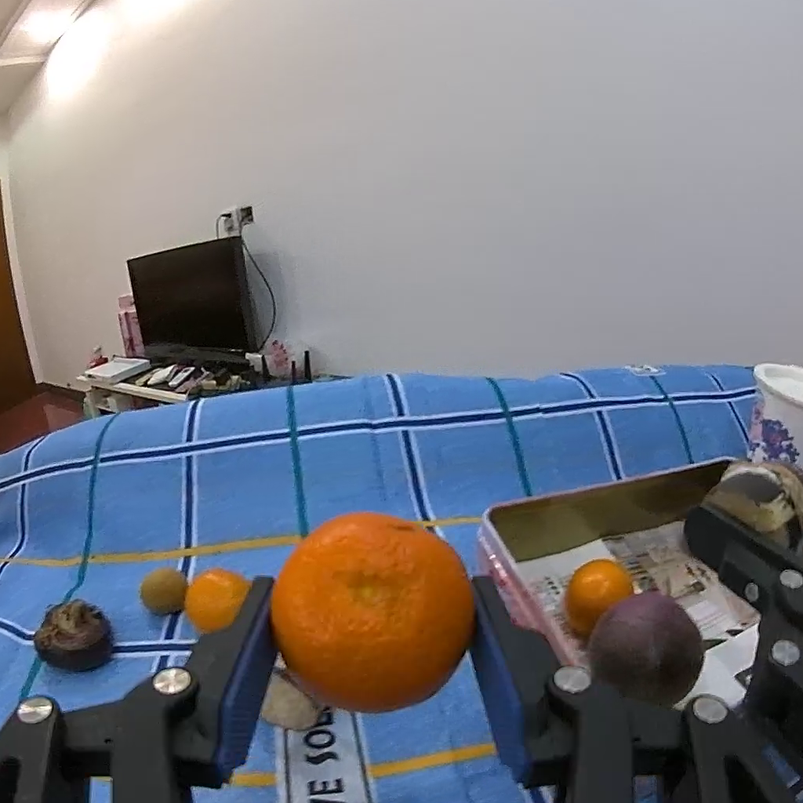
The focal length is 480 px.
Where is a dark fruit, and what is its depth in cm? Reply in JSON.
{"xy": [644, 648], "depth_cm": 15.0}
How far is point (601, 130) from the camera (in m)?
0.881
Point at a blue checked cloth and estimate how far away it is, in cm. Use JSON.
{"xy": [161, 506], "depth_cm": 31.2}
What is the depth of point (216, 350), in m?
1.803
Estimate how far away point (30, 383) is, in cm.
348.8
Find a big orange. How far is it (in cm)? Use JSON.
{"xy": [370, 598], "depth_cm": 9.3}
